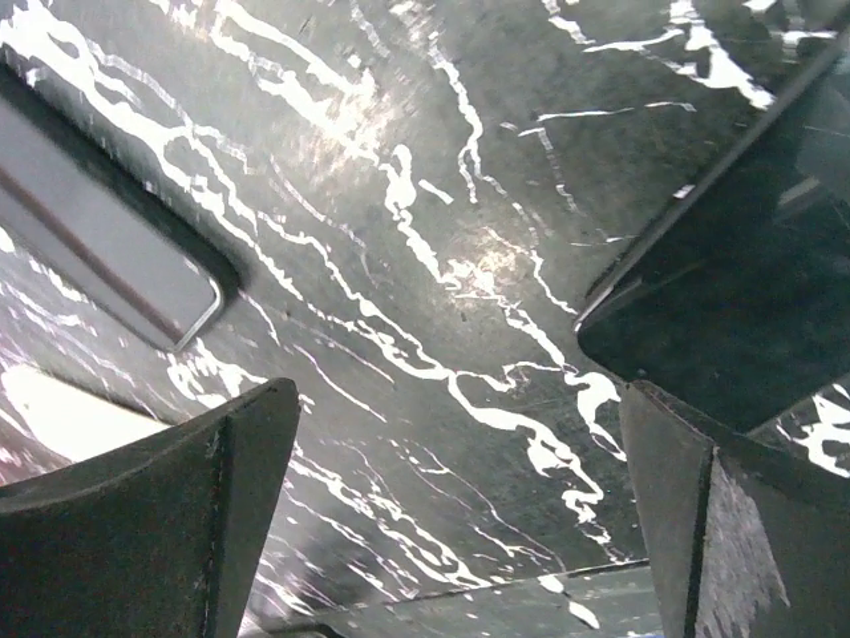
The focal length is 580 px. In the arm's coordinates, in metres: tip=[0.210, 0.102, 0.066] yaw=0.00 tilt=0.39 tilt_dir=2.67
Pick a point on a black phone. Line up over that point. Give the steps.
Black phone: at (7, 149)
Going straight down, the gripper lands at: (518, 275)
Offset right in the picture: about -0.194 m
Offset up in the picture: about 0.023 m
Picture right, in the arm's axes = (cos(yaw), sin(yaw)) = (cos(0.00), sin(0.00)) = (1.000, 0.000)
Picture up, in the arm's axes = (-sin(yaw), cos(yaw)) = (0.000, 1.000)
Move = offset right * picture right + offset up * picture up = -0.194 * (1.000, 0.000) + 0.023 * (0.000, 1.000) = (-0.194, 0.023) m
Goal = tip + move = (0.210, 0.102) + (-0.194, 0.023) = (0.016, 0.125) m
Length of the move = sqrt((-0.194)^2 + 0.023^2) = 0.195 m
Already lined up (within 0.02 m)? 0.195 >= 0.02, so no
